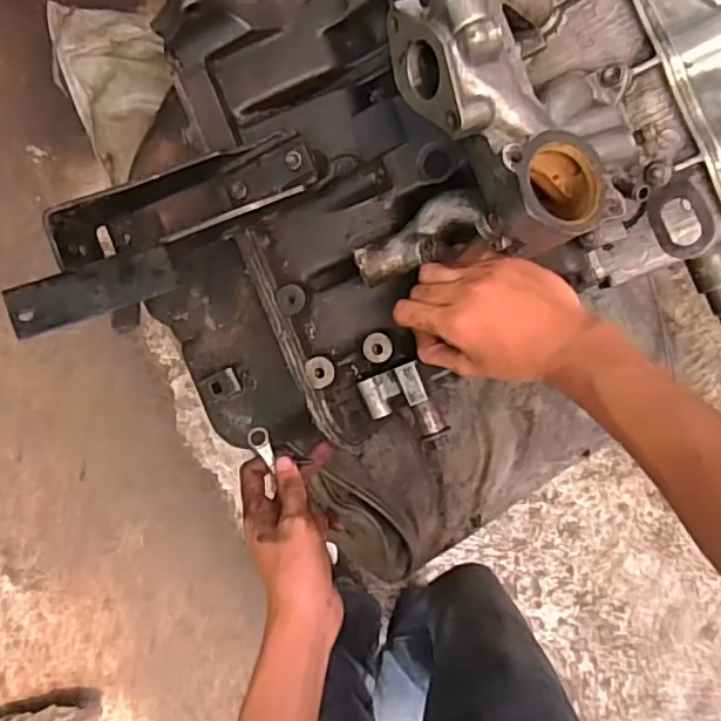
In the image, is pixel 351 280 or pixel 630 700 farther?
pixel 630 700

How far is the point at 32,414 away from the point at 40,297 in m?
0.829

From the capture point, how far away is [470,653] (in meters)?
0.681

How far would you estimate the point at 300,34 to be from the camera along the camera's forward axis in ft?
1.686

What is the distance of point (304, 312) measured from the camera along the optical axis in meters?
0.519

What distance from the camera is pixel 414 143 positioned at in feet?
1.633

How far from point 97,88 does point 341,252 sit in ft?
1.159

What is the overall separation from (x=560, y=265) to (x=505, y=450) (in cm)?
28.6

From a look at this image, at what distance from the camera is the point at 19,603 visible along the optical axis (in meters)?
1.125

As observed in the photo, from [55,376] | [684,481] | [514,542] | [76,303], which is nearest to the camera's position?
[684,481]

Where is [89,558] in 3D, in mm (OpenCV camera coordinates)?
(-464, 338, 1157)

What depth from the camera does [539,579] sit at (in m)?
1.296

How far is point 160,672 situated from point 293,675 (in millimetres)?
866

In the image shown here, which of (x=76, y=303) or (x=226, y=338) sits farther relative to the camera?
(x=226, y=338)

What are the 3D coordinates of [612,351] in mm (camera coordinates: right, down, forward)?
(153, -6, 407)

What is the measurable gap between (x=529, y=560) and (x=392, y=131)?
100.6cm

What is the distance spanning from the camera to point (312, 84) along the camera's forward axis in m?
0.517

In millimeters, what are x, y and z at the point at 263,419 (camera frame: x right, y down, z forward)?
(-81, 48, 557)

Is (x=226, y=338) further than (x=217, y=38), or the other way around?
(x=226, y=338)

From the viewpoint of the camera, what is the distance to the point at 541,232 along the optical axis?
38.9 centimetres

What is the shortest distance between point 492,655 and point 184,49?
0.613m

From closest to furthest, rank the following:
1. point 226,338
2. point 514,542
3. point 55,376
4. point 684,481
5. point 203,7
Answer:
point 684,481 < point 203,7 < point 226,338 < point 55,376 < point 514,542

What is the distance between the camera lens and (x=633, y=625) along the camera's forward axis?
4.313 feet
